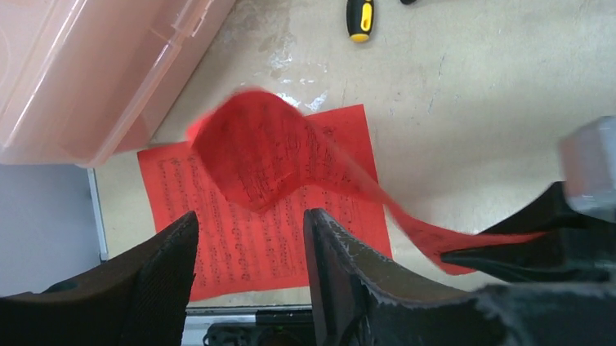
The approach-axis offset between the TCP and the yellow-and-black screwdriver is 294mm.
The side offset from the fingertips to the yellow-and-black screwdriver works out to 100mm right.
